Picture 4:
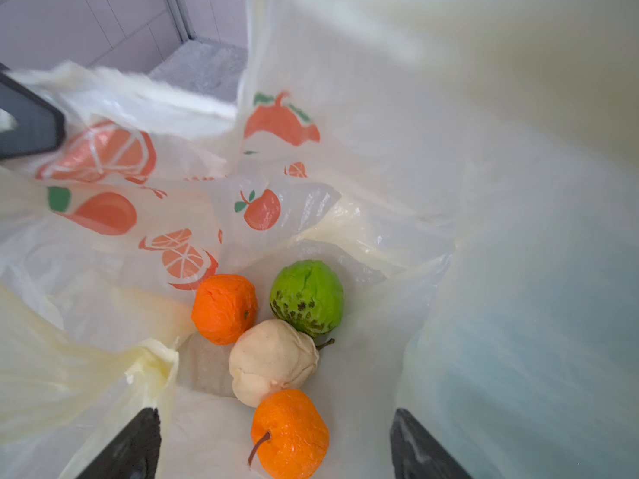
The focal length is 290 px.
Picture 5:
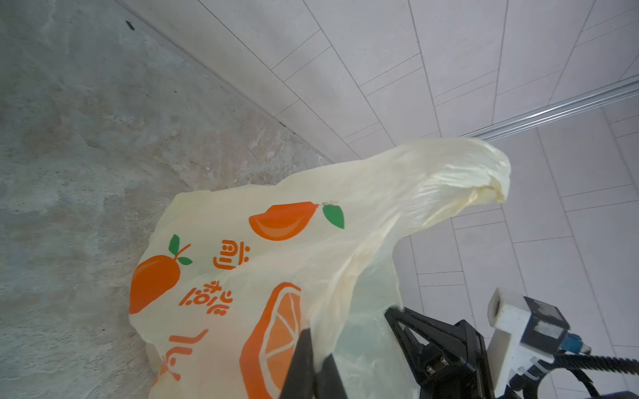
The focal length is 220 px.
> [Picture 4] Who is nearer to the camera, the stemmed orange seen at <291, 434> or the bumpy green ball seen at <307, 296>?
stemmed orange
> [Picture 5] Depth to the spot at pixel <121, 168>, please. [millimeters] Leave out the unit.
270
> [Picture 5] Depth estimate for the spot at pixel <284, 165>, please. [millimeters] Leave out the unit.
538
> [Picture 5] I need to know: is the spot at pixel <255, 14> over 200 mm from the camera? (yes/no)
yes
